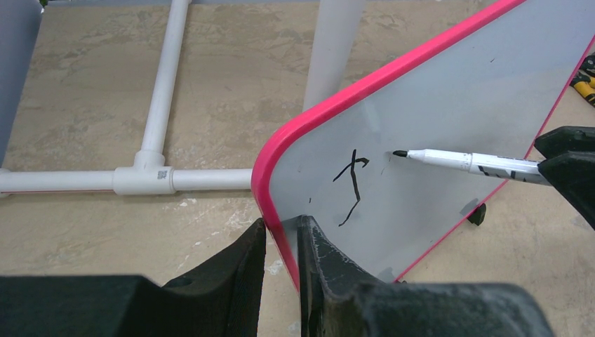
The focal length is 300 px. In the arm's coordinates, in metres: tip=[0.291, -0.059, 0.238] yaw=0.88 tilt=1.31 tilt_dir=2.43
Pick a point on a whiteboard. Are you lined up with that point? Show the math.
Whiteboard: at (464, 96)
Going straight down, the gripper lands at: (285, 220)
Offset right in the picture ≈ 0.102 m
Offset up in the picture ≈ 0.073 m
Picture right, in the arm's axes = (cos(yaw), sin(yaw)) = (cos(0.88), sin(0.88)) = (0.637, 0.771)
Picture up, in the arm's axes = (-sin(yaw), cos(yaw)) = (-0.771, 0.637)
Move = offset right * picture right + offset up * picture up = 0.102 * (0.637, 0.771) + 0.073 * (-0.771, 0.637) = (0.009, 0.125) m
Goal = tip + move = (0.291, -0.059) + (0.009, 0.125) = (0.300, 0.066) m
Distance to move = sqrt(0.009^2 + 0.125^2) = 0.125 m
Lined up (within 0.02 m)? 0.125 >= 0.02, so no
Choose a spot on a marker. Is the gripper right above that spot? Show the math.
Marker: at (502, 168)
Going straight down, the gripper lands at: (285, 220)
Offset right in the picture ≈ 0.098 m
Offset up in the picture ≈ 0.018 m
Picture right, in the arm's axes = (cos(yaw), sin(yaw)) = (cos(0.88), sin(0.88)) = (0.637, 0.771)
Picture up, in the arm's axes = (-sin(yaw), cos(yaw)) = (-0.771, 0.637)
Move = offset right * picture right + offset up * picture up = 0.098 * (0.637, 0.771) + 0.018 * (-0.771, 0.637) = (0.049, 0.087) m
Goal = tip + move = (0.291, -0.059) + (0.049, 0.087) = (0.340, 0.028) m
Distance to move = sqrt(0.049^2 + 0.087^2) = 0.100 m
Lined up (within 0.02 m)? 0.100 >= 0.02, so no
